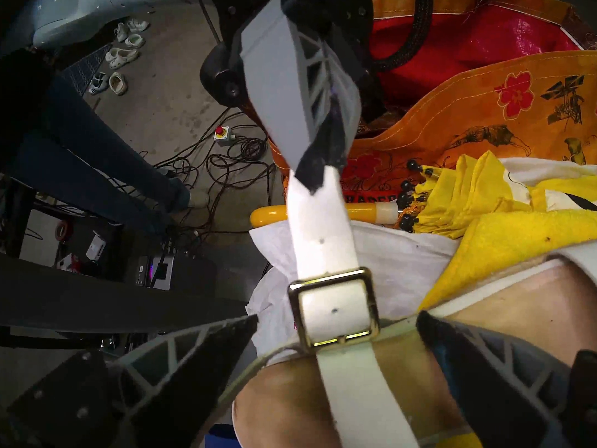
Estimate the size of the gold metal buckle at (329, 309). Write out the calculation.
Physical size ~ 2.9 cm
Edge pixels: (293, 318), (375, 300)
Apparent size = sqrt((375 - 293)**2 + (318 - 300)**2) = 84 px
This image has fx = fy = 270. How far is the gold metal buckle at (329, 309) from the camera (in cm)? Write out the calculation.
Distance from the camera = focal length * physical size / apparent size = 270 * 2.9 / 84 = 9.3 cm
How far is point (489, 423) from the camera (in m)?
0.066
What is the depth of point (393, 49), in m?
0.296
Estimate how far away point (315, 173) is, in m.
0.086
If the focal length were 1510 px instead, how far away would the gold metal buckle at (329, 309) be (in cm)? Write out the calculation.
Distance from the camera = focal length * physical size / apparent size = 1510 * 2.9 / 84 = 52.1 cm
